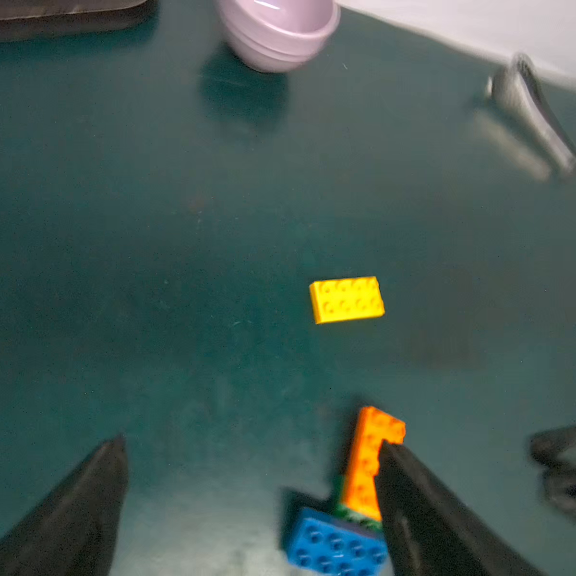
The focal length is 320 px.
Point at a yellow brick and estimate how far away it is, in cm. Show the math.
Position in the image: (349, 298)
Edge pixels: (344, 278), (349, 319)
Span in the image = √((349 − 344)² + (319 − 278)²) = 41 px
Actual span ≈ 3.5 cm
Depth = focal length × actual span ÷ span in the image = 320 × 3.5 ÷ 41 = 27.3 cm
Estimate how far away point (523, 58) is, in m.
0.546
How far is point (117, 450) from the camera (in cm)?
9.8
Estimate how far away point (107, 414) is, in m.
0.203
